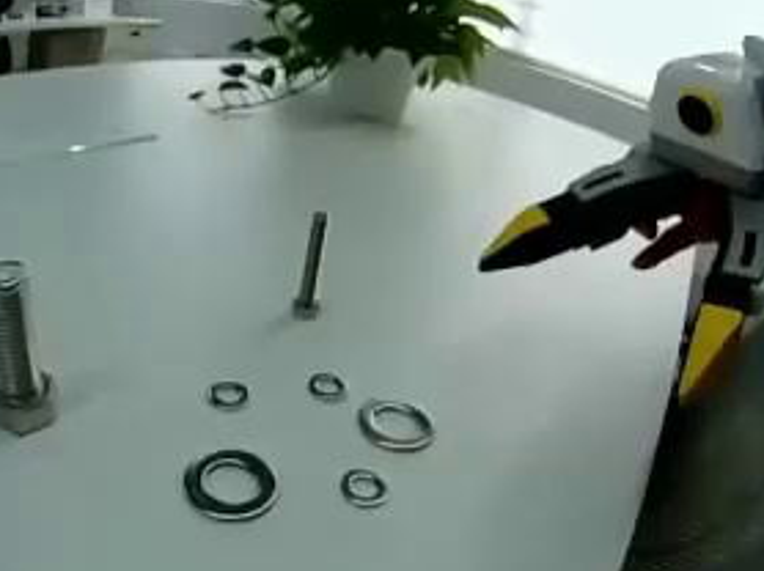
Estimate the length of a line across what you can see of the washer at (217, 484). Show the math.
True size ≈ 3.7 cm
Edges: (182, 484), (276, 484)
Size in the image = 276 - 182 = 94 px
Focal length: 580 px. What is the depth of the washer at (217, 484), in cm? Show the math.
Depth = focal length × true size / size in the image = 580 × 3.7 / 94 = 22.8 cm
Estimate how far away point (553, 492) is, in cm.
25.8
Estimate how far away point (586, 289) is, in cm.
48.9
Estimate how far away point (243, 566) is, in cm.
19.1
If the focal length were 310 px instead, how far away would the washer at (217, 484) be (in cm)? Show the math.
Depth = focal length × true size / size in the image = 310 × 3.7 / 94 = 12.2 cm
